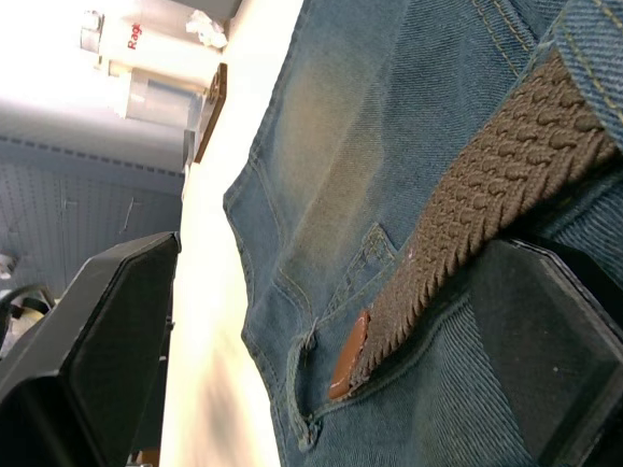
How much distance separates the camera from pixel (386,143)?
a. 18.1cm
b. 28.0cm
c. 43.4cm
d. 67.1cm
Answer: a. 18.1cm
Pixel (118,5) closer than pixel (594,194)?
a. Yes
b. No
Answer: b. No
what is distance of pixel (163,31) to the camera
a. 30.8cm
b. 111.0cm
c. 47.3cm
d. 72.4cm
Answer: d. 72.4cm
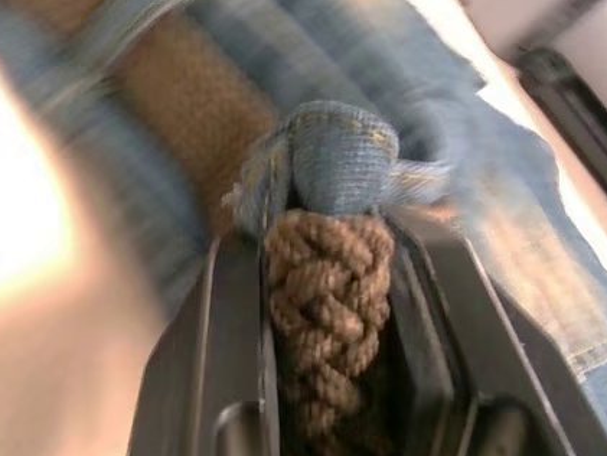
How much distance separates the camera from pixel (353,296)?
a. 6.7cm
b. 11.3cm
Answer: a. 6.7cm
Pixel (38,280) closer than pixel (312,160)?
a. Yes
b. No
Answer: b. No
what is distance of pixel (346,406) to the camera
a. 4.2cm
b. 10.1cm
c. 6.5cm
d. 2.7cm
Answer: c. 6.5cm
